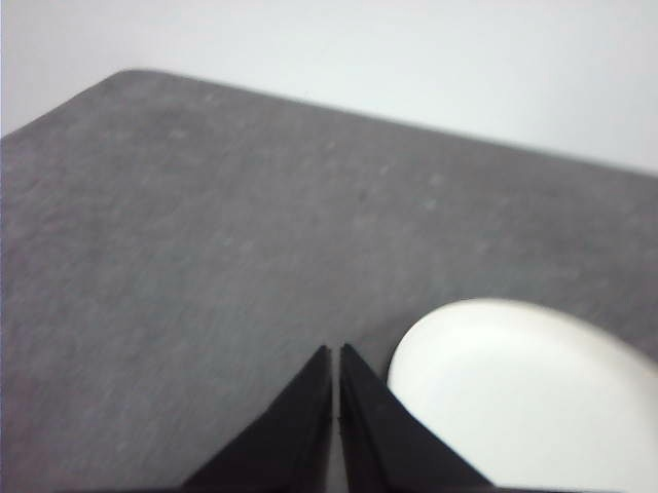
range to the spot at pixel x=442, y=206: 51.2 centimeters
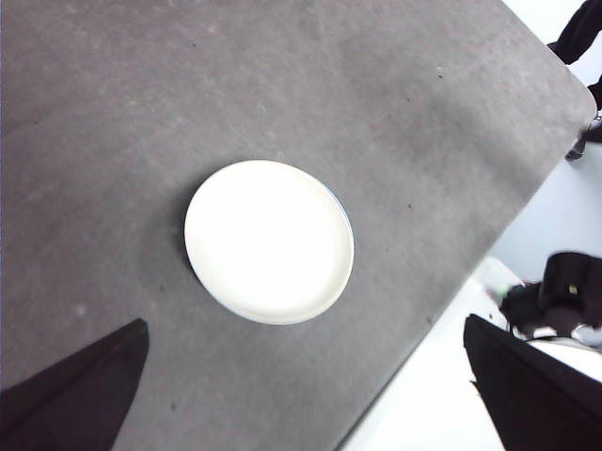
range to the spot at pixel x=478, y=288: 59.3 centimeters
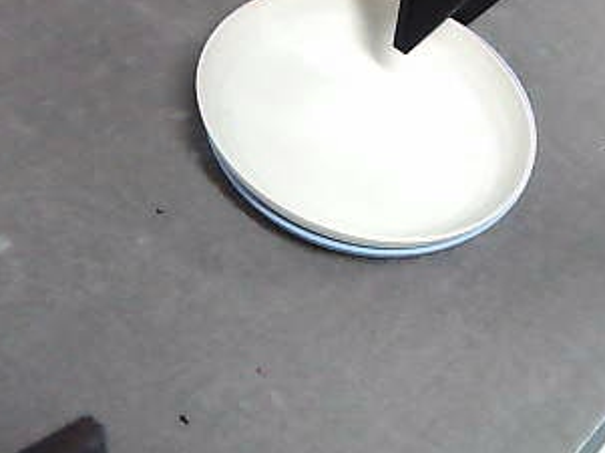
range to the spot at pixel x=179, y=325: 48.9 centimeters
